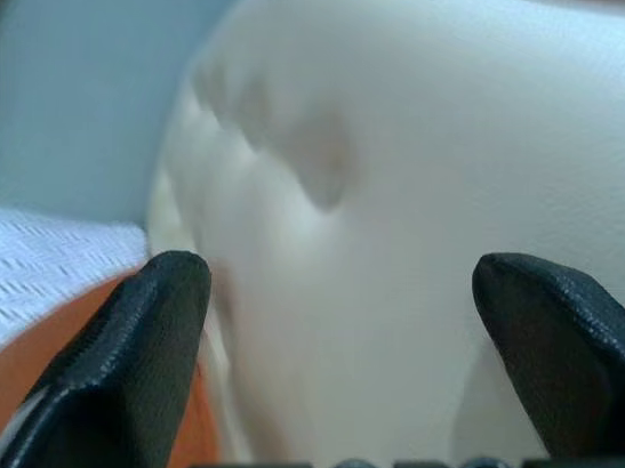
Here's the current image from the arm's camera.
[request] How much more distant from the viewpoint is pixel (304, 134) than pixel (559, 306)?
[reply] 195 mm
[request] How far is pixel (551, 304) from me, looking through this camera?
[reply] 76 mm
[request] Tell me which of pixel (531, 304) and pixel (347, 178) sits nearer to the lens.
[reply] Pixel (531, 304)
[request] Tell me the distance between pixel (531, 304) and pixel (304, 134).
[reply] 205 mm
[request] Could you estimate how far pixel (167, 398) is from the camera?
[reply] 75 mm
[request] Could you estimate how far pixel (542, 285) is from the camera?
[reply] 79 mm
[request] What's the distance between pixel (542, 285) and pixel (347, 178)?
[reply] 142 mm
